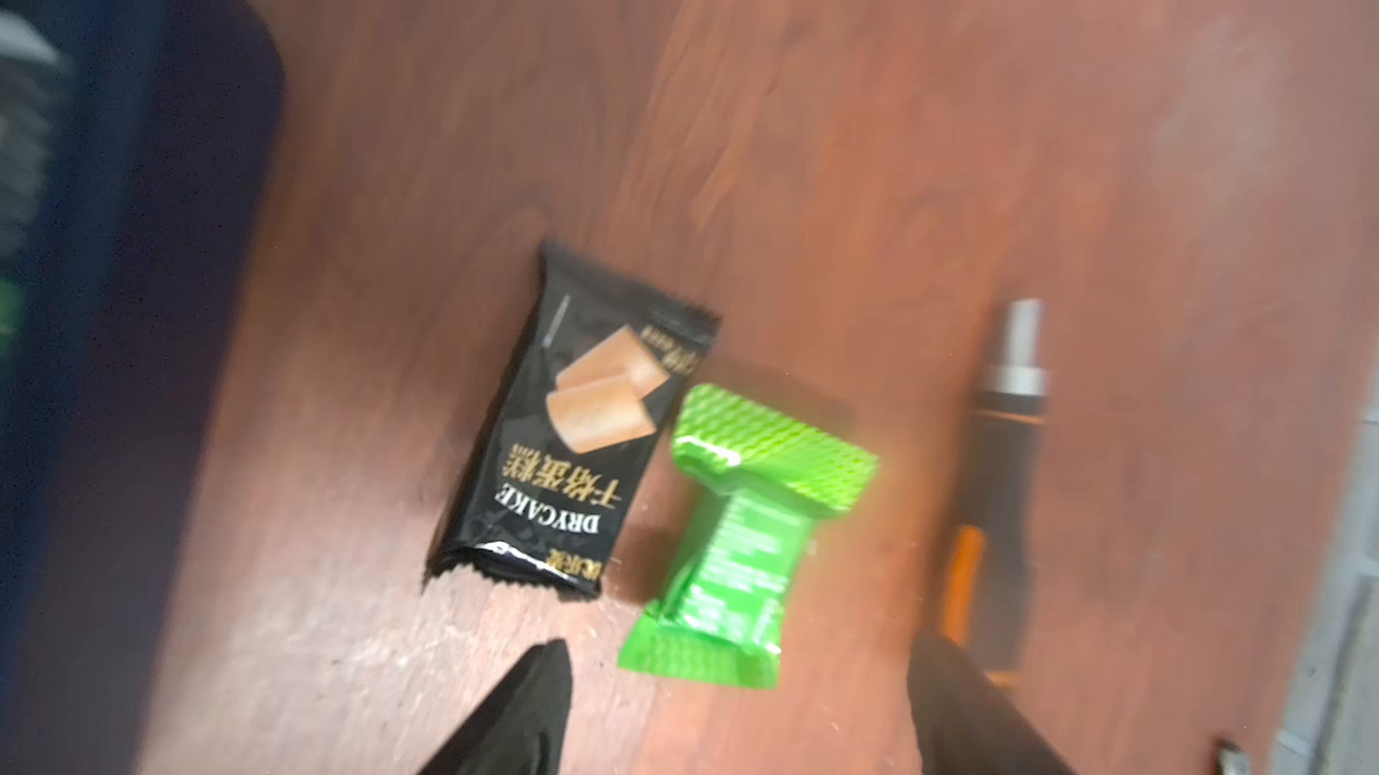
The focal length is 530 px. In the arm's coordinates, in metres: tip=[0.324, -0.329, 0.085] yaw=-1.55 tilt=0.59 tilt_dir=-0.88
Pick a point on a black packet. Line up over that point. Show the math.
Black packet: pixel (584, 413)
Where the gripper would land: (636, 506)
Error right in the picture ≈ -0.016 m
Error up in the picture ≈ 0.030 m
Picture right, in the arm's axes = (cos(yaw), sin(yaw)) = (cos(-1.55), sin(-1.55)) = (0.021, -1.000)
Picture up, in the arm's axes = (-sin(yaw), cos(yaw)) = (1.000, 0.021)
Move = error right × picture right + error up × picture up = -0.016 × (0.021, -1.000) + 0.030 × (1.000, 0.021) = (0.030, 0.017) m
Goal = tip + move = (0.324, -0.329) + (0.030, 0.017) = (0.354, -0.312) m
Length of the move = √(0.030² + 0.017²) = 0.034 m
Already lined up (within 0.02 m)? 0.034 ≥ 0.02, so no
